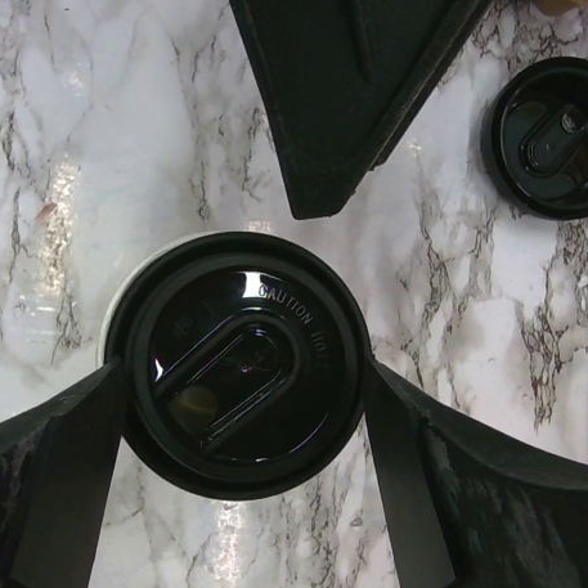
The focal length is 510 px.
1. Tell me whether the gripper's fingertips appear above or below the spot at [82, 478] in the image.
above
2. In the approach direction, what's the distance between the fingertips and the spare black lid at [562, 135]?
18.6 centimeters
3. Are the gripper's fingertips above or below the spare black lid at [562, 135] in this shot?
below
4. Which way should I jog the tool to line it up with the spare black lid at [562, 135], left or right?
right
